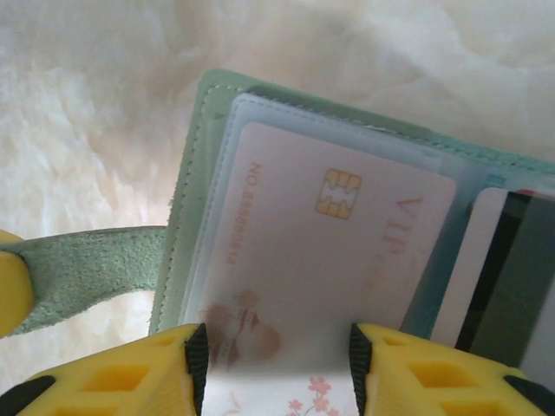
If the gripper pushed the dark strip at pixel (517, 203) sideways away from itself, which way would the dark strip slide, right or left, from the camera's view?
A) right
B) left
A)
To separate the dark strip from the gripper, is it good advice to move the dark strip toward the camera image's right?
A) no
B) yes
B)
